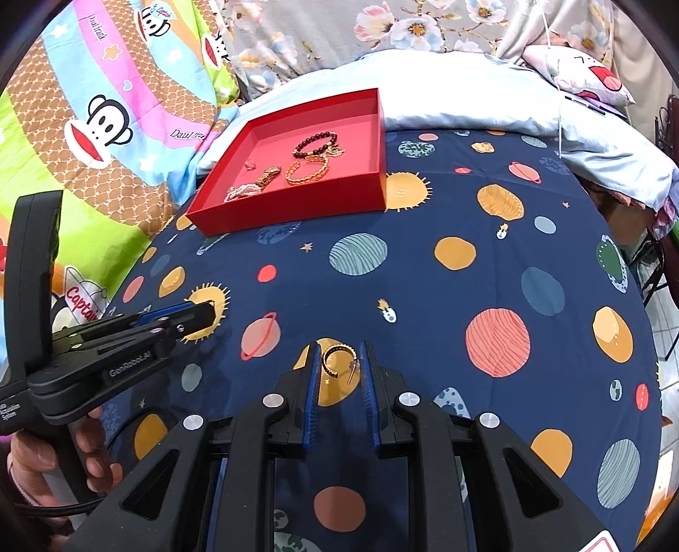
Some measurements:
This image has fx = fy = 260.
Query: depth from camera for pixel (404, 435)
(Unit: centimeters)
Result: About 6.7 cm
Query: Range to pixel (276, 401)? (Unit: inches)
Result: About 3.0 in
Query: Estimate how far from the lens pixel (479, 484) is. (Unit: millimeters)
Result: About 49 mm
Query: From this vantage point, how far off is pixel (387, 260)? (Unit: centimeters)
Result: About 20.9 cm
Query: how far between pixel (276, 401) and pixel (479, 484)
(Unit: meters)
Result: About 0.067 m
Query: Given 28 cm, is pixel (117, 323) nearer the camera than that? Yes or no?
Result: Yes
